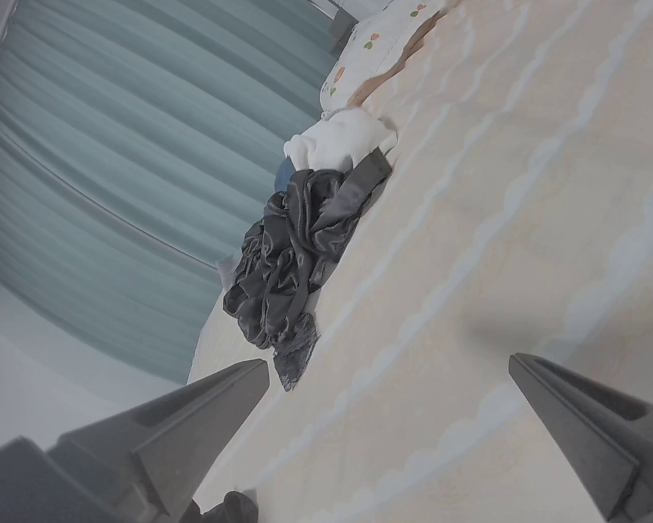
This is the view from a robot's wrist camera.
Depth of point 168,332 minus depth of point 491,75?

194.8 cm

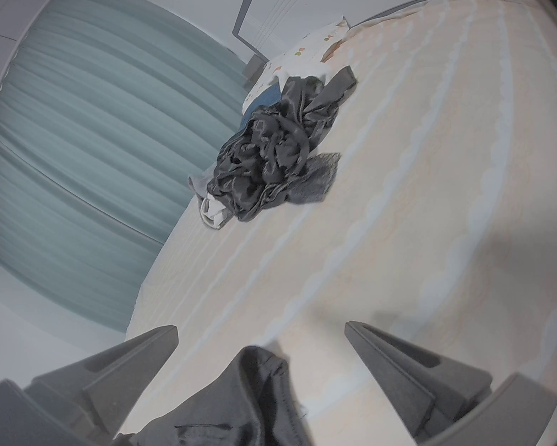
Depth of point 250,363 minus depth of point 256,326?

-4.2 cm

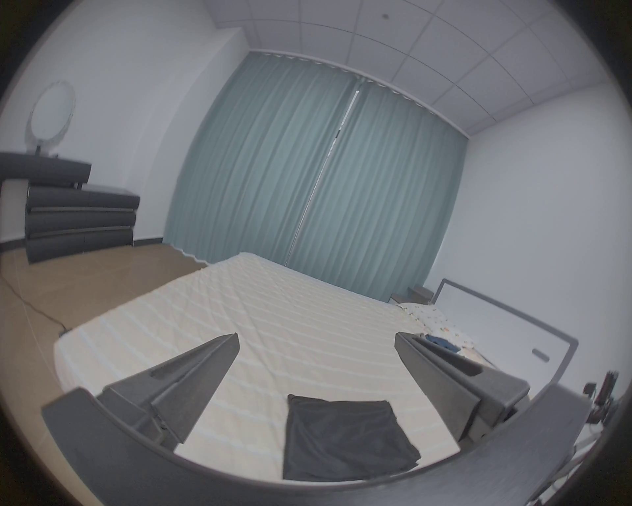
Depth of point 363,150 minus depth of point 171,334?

130.4 cm

